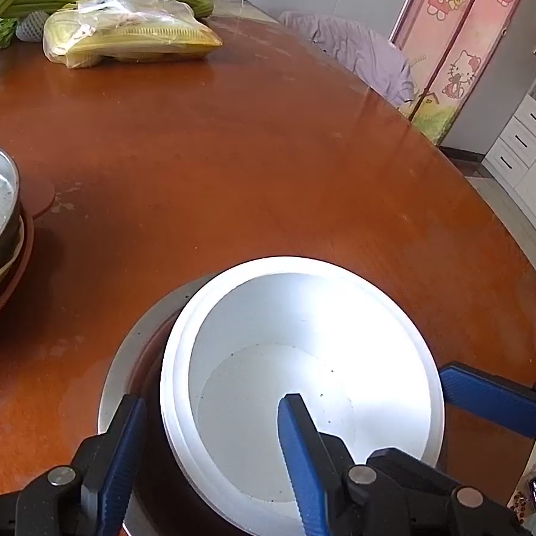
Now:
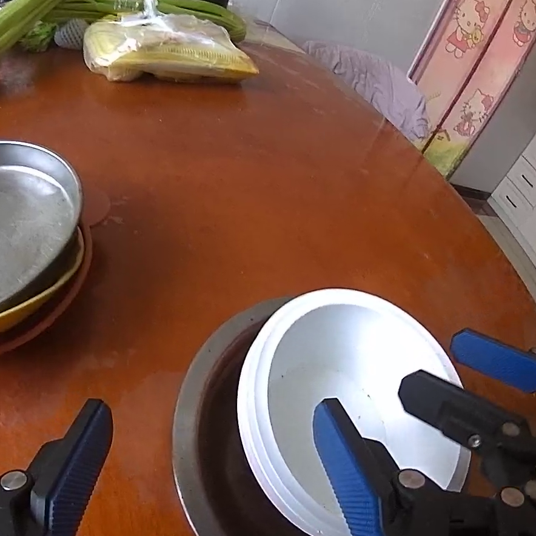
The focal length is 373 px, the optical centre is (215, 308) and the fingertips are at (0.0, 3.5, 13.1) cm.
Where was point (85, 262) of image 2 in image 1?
[24, 252]
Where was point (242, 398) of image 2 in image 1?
[163, 382]
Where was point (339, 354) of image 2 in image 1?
[292, 327]
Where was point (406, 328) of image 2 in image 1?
[362, 294]
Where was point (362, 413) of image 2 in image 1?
[326, 391]
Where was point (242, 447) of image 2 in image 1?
[166, 437]
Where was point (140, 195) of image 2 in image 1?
[93, 179]
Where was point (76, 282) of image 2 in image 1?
[16, 274]
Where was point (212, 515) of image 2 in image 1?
[141, 508]
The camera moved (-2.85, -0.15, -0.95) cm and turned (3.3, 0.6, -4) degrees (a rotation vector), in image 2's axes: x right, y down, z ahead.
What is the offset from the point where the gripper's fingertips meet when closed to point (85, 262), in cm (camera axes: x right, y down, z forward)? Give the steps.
In image 1: (24, 252)
Lens distortion: too large to triangulate
Depth ≈ 17.6 cm
Right of the camera ≈ -6.5 cm
Down from the camera ≈ -2.3 cm
Offset = (right, down, depth) - fingertips = (-6.5, -2.3, 17.6) - (0.0, 3.5, 13.1) = (-6.5, -5.8, 4.5) cm
Between the fingers? no
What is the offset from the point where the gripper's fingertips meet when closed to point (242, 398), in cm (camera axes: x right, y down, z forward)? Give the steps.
In image 1: (163, 382)
Lens distortion: small
Without the rotation = (163, 382) rotated by (-3.3, -0.6, 4) degrees = (152, 401)
Shift in x = 152 - 242 = -90 px
Pixels from centre = 152 - 215 = -63 px
Depth = (focal length × move right - pixels from centre × move ahead) / shift = (373 × (-2.85) - (-63) × (-0.95)) / (-90) = (-1063.05 - 59.85) / (-90) = -1122.9 / (-90) = 12.5 cm
Right of the camera = (x - centre x) × depth / focal length = (242 - 215) × 12.5 / 373 = 0.9 cm
Down from the camera = (y - centre y) × depth / focal length = (398 - 308) × 12.5 / 373 = 3.0 cm
Offset = (right, down, depth) - fingertips = (0.9, 3.0, 12.5) - (0.0, 3.5, 13.1) = (0.9, -0.5, -0.6) cm
Between the fingers? yes
